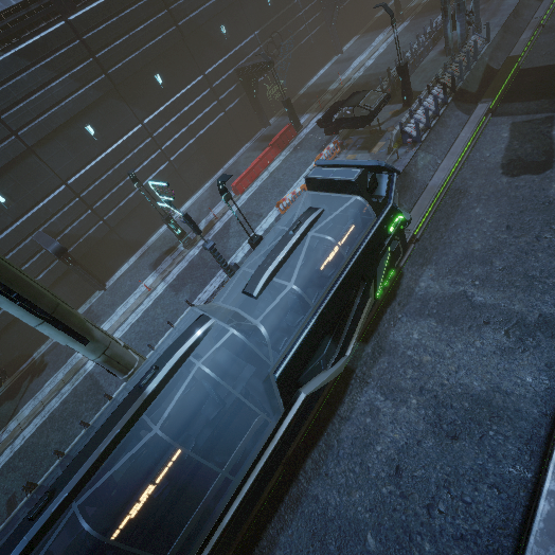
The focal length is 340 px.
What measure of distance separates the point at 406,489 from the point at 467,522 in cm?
151

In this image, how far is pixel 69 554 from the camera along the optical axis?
785cm

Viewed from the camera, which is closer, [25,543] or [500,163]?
[25,543]

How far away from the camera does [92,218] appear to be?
20.6 m

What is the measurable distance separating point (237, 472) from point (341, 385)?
5.04m

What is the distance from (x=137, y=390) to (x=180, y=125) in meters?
20.5

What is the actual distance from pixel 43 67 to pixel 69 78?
46.3 inches

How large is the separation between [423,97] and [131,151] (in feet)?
57.9

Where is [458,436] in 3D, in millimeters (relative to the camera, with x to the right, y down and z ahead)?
(5127, 4483, 9885)

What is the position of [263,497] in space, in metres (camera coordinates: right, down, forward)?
(-0.44, 6.76, 10.92)

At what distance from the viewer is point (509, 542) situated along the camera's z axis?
324 inches

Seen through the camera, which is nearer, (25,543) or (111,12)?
(25,543)

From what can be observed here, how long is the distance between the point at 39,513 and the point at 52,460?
9.87 meters

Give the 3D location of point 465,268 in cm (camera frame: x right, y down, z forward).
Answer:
(725, -39, 1304)

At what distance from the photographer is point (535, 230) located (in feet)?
41.9

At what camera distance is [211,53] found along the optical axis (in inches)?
917

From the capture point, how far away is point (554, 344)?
10.2 metres

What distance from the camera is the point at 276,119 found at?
1097 inches

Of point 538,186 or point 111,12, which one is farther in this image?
point 111,12

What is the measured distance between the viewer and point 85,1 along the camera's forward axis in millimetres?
17787

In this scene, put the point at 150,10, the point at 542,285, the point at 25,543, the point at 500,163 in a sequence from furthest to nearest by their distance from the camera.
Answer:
the point at 150,10 → the point at 500,163 → the point at 542,285 → the point at 25,543

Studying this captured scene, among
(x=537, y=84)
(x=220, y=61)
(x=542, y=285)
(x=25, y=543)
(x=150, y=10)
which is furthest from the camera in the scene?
(x=220, y=61)

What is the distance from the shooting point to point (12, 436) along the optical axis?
646 inches
